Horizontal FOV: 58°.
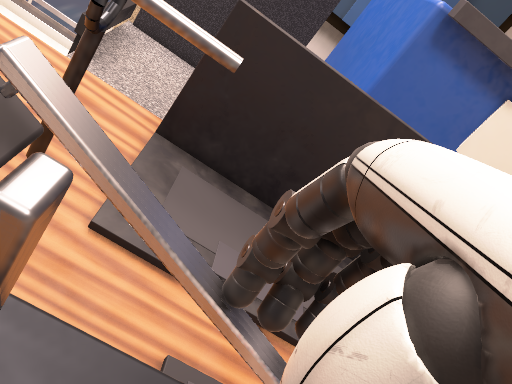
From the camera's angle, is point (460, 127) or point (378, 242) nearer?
point (378, 242)

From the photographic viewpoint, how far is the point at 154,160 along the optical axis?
0.756 m

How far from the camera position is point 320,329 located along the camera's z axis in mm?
110

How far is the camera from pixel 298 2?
63.06 inches

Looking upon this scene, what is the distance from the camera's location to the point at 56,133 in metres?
0.202

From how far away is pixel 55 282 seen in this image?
0.503 metres

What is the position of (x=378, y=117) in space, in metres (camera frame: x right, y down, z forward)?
(0.203, -0.123, 0.766)

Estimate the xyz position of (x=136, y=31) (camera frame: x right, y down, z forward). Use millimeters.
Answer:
(-431, -579, 1673)

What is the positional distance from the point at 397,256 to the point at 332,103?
664mm

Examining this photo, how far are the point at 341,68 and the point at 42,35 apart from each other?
68.20 inches

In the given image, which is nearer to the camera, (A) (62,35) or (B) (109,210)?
(B) (109,210)

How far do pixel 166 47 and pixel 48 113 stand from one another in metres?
1.625

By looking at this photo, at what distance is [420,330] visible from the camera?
0.313ft

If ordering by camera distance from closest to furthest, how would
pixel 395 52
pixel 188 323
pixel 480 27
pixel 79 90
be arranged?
pixel 188 323
pixel 79 90
pixel 480 27
pixel 395 52

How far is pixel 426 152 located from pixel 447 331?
0.200ft

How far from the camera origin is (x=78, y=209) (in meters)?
0.600

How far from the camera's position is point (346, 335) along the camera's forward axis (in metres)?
0.103

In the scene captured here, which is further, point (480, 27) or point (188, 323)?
point (480, 27)

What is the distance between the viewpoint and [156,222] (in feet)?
0.751

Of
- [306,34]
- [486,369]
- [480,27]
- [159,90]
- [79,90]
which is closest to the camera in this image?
[486,369]

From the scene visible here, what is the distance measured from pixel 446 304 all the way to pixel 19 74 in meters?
0.181

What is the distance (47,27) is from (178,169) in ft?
6.648

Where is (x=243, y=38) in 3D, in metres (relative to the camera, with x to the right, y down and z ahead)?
(-0.019, -0.239, 0.723)
